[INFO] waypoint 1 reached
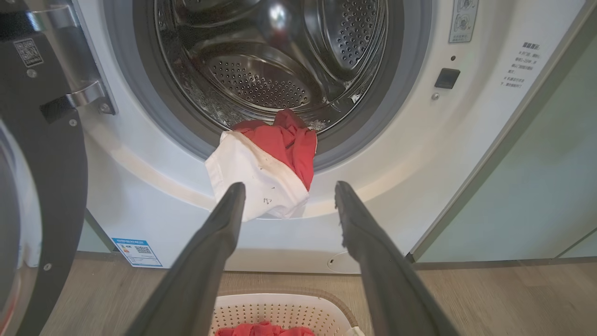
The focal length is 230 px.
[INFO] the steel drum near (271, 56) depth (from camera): 57.4 cm.
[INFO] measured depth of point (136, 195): 35.3 cm.
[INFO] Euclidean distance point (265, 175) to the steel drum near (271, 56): 39.6 cm.
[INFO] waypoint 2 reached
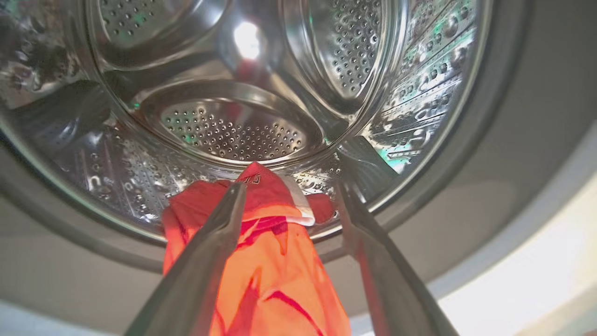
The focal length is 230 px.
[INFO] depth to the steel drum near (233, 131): 45.0 cm.
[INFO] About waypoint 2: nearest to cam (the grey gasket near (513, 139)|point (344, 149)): The grey gasket near (513, 139).
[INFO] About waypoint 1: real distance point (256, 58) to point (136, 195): 41.9 cm.
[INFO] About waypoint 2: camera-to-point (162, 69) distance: 36.7 cm.
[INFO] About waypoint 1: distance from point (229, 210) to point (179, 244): 44.5 cm.
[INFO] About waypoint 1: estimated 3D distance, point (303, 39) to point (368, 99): 33.8 cm.
